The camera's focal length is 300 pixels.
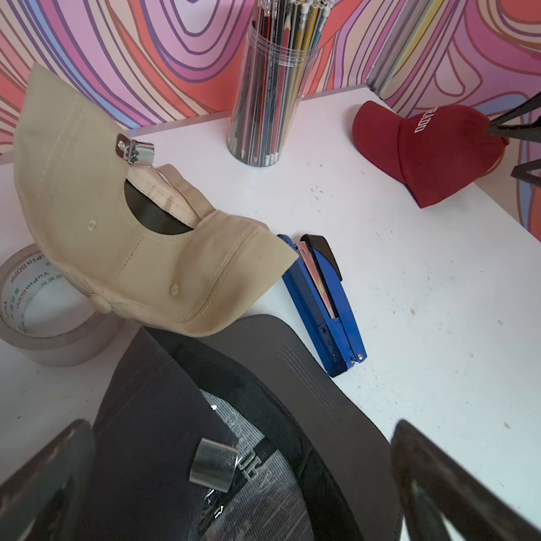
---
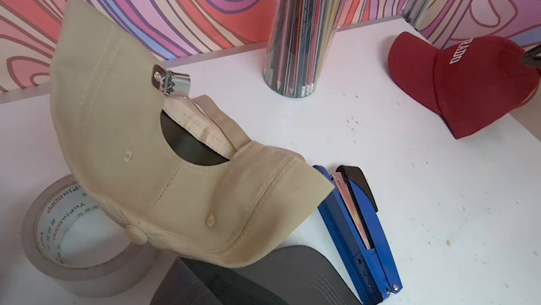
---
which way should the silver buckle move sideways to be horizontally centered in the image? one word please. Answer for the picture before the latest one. right
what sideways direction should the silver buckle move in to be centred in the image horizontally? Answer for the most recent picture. right
